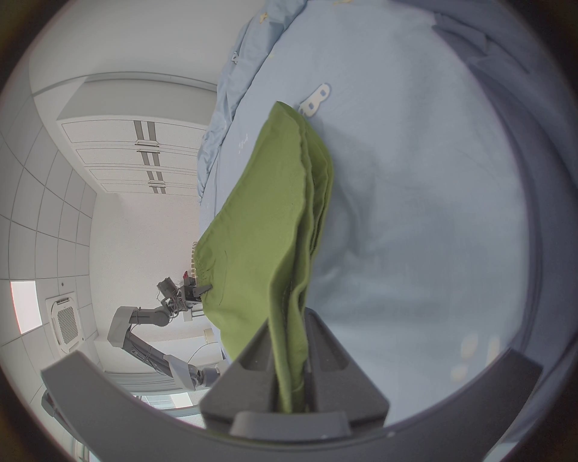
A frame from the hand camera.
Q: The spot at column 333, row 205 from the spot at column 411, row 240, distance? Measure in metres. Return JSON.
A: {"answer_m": 0.064}
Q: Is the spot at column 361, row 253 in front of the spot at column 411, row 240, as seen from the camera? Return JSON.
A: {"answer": false}
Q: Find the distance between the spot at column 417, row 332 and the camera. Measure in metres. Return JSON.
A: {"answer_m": 0.065}
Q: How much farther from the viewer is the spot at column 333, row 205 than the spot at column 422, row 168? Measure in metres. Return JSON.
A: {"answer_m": 0.054}
